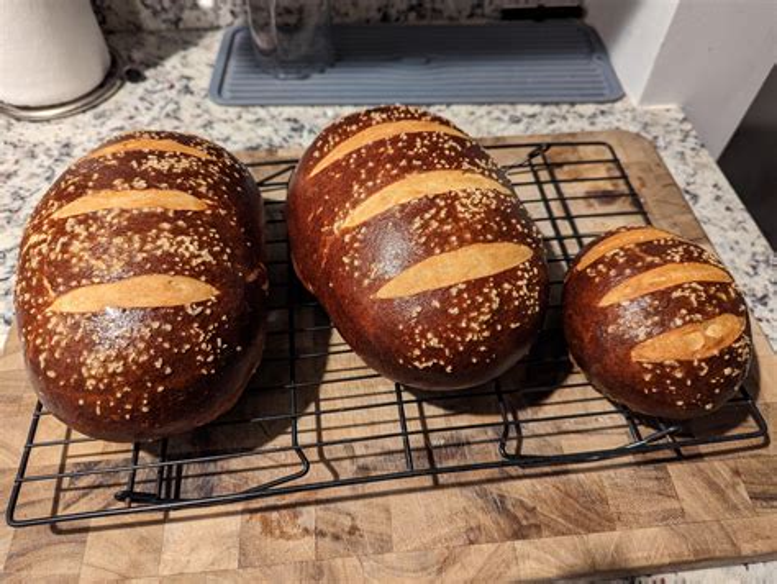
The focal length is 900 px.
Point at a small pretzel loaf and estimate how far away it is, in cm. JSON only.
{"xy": [656, 323], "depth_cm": 48.4}
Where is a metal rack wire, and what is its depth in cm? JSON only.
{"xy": [374, 412], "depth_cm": 53.6}
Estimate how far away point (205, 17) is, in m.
0.785
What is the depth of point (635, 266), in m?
0.502
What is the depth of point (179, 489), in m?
0.504
